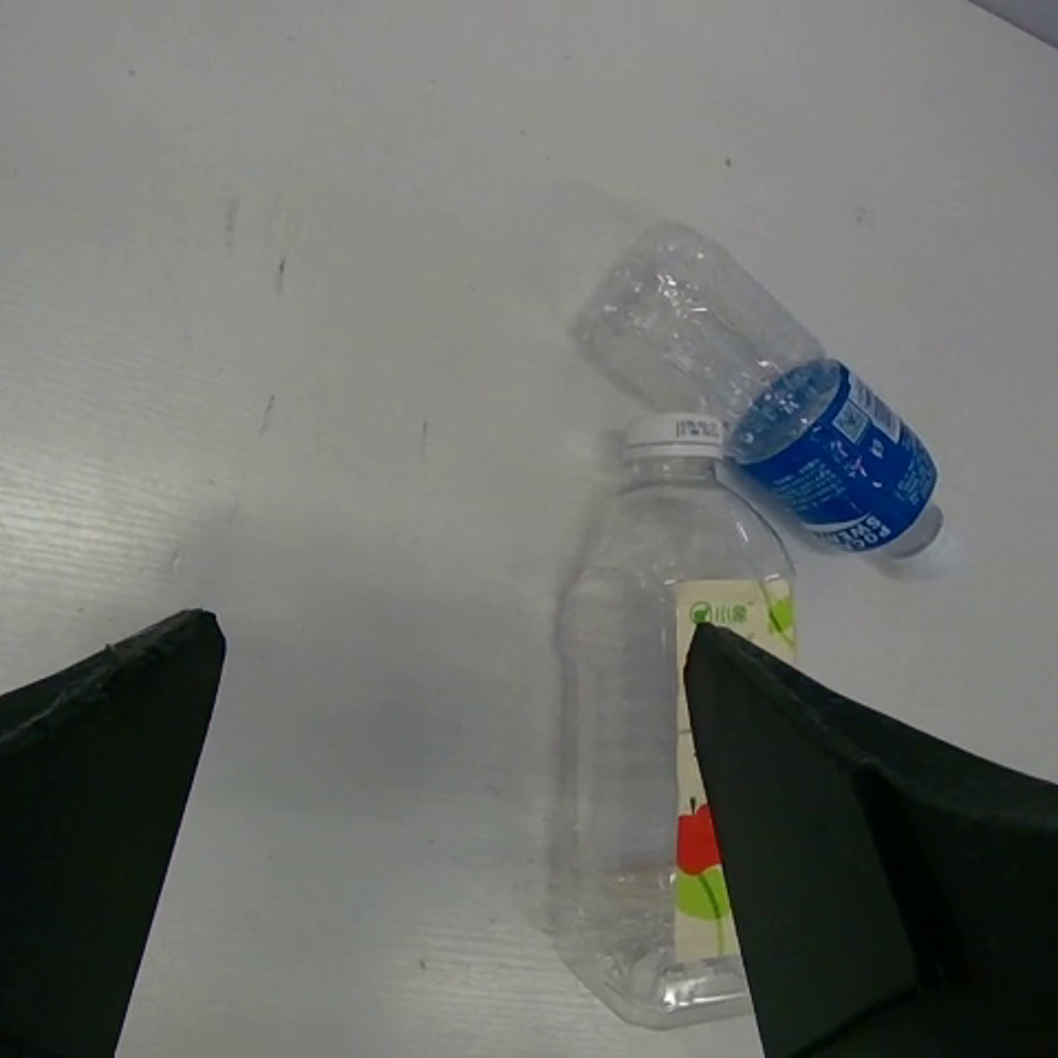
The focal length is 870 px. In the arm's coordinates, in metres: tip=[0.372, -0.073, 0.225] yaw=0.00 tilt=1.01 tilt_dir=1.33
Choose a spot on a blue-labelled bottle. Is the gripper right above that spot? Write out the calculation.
Blue-labelled bottle: pixel (677, 320)
Spot straight below the gripper: (290, 618)
Gap right in the image ~ 0.147 m
Gap up in the image ~ 0.123 m
Image right, in the arm's axes = (cos(yaw), sin(yaw)) = (cos(0.00), sin(0.00)) = (1.000, 0.000)
Image up, in the arm's axes = (-sin(yaw), cos(yaw)) = (0.000, 1.000)
Move = gap right * image right + gap up * image up = 0.147 * (1.000, 0.000) + 0.123 * (0.000, 1.000) = (0.147, 0.123) m
New position = tip + move = (0.372, -0.073) + (0.147, 0.123) = (0.519, 0.050) m
Length of the move = sqrt(0.147**2 + 0.123**2) = 0.192 m
Lined up (within 0.02 m)? 0.192 >= 0.02, so no
